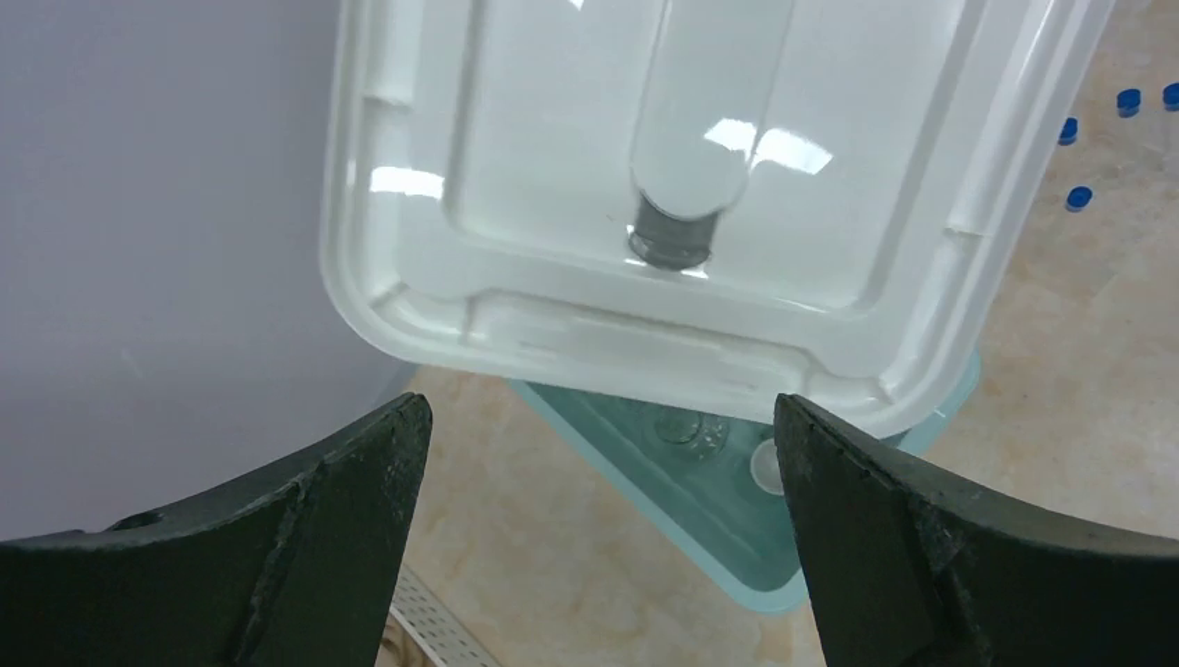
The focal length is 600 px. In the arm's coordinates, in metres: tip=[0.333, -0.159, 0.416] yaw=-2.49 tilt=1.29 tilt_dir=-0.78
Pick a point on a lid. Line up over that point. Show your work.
Lid: at (677, 202)
Going straight down, the gripper lands at: (812, 528)
Offset right in the picture ≈ 0.014 m, ignoring height (the point only appears left of the landing spot because of the viewpoint)
Offset up in the picture ≈ 0.079 m
Picture right, in the arm's axes = (cos(yaw), sin(yaw)) = (cos(-2.49), sin(-2.49)) = (-0.795, -0.606)
Picture up, in the arm's axes = (-sin(yaw), cos(yaw)) = (0.606, -0.795)
Move = offset right · picture right + offset up · picture up = 0.014 · (-0.795, -0.606) + 0.079 · (0.606, -0.795) = (0.037, -0.071) m
New position = tip + move = (0.333, -0.159) + (0.037, -0.071) = (0.370, -0.230) m
Length of the move = √(0.037² + (-0.071)²) = 0.080 m
Lined up to begin with (within 0.02 m)? 0.080 ≥ 0.02, so no
